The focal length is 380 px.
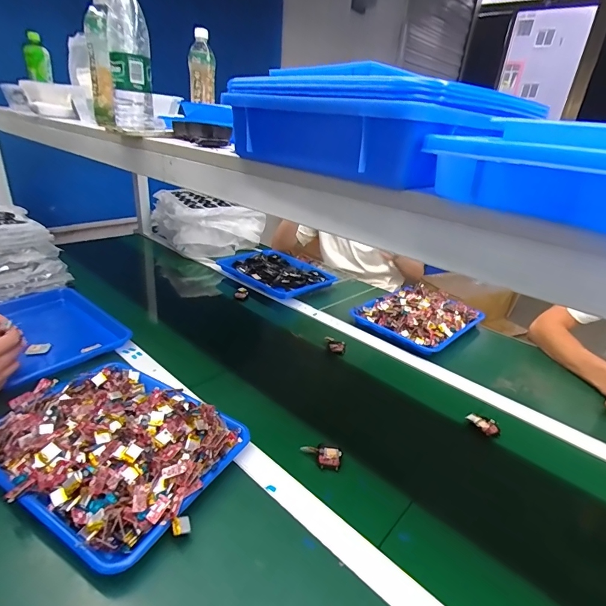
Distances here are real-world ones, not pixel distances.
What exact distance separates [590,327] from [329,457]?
79.5 cm

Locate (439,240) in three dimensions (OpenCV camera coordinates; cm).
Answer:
(11.4, -5.2, 32.0)

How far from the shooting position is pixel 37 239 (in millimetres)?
915

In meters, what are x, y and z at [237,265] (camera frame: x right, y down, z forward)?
(-0.194, -0.112, 1.142)

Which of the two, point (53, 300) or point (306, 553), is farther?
point (53, 300)

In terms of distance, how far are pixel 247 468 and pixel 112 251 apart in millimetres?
1048

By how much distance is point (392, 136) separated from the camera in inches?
11.64

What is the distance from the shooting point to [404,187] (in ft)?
1.037

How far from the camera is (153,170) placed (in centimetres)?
56.9

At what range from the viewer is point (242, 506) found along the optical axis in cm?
48.9

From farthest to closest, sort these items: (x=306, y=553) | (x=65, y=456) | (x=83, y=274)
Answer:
(x=83, y=274), (x=65, y=456), (x=306, y=553)

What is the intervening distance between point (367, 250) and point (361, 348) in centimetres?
54.5

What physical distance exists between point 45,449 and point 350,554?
40.4 centimetres

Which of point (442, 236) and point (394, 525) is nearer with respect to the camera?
point (442, 236)

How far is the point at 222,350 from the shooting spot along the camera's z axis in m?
0.974

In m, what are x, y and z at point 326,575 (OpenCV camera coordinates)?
(0.026, 0.305, 0.429)

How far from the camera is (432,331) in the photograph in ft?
2.935

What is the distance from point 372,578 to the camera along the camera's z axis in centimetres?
43.2

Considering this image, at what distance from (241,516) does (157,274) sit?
45.15 inches

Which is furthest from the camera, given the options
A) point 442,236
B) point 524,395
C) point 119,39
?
point 524,395

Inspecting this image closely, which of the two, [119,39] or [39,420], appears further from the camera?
[119,39]

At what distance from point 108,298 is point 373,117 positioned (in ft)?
4.252

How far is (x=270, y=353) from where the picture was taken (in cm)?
88.7
